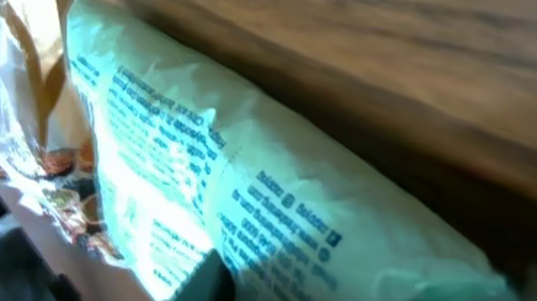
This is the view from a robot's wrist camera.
Question: What is the distance that the fingertips are from the teal-green plastic packet @ (368, 285)? I need it in millimeters. Reply in plain English.
Answer: Distance from the fingertips to the teal-green plastic packet @ (368, 285): 34 mm.

